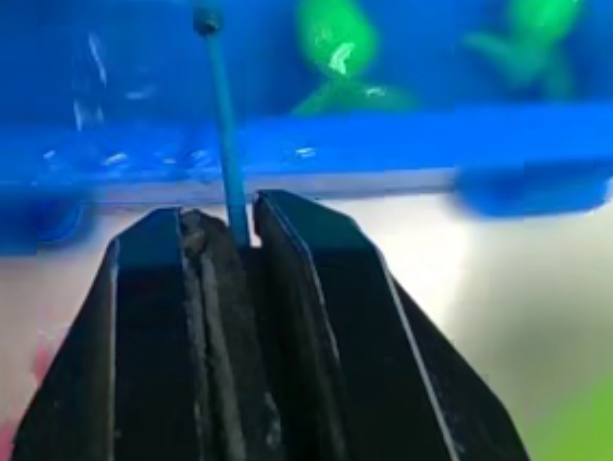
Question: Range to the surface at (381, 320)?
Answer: Roughly 69mm.

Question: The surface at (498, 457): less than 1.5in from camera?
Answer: No.

